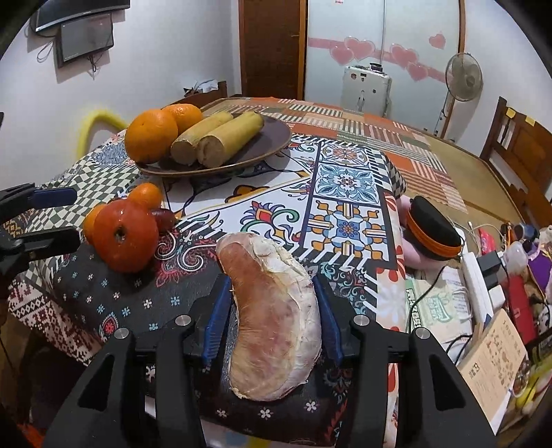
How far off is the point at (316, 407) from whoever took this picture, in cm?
7.6 centimetres.
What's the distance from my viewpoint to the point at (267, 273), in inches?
4.3 inches.
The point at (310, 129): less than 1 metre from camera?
Yes.
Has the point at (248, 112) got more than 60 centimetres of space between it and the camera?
No.
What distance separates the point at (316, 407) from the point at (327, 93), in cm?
221.0 centimetres.
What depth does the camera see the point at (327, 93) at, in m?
1.703 metres.
